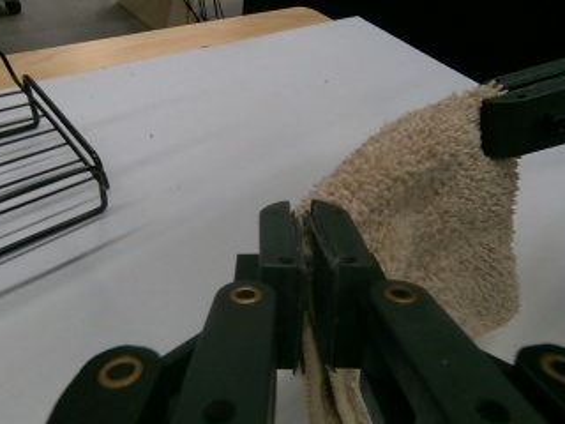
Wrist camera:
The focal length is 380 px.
**What's the distance to the beige terry-cloth towel at (433, 204) from the camera position?
Options: 14.7 centimeters | 9.9 centimeters | 21.8 centimeters | 32.3 centimeters**
14.7 centimeters

**From the camera, how far is the point at (48, 182)?
Options: 2.7 centimeters | 24.0 centimeters | 11.6 centimeters | 5.6 centimeters**
24.0 centimeters

**Which of the point at (442, 320) or the point at (182, 52) is the shorter distance from the camera?
Options: the point at (442, 320) | the point at (182, 52)**
the point at (442, 320)

**What depth would a depth sensor at the camera report for the point at (267, 202)?
Options: 40.0 centimeters | 56.1 centimeters | 20.2 centimeters | 28.4 centimeters**
28.4 centimeters

